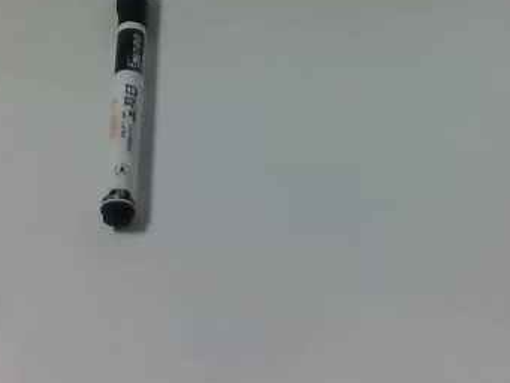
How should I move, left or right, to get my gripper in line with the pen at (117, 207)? Left, I think.
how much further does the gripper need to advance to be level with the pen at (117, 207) Approximately 24.7 centimeters.
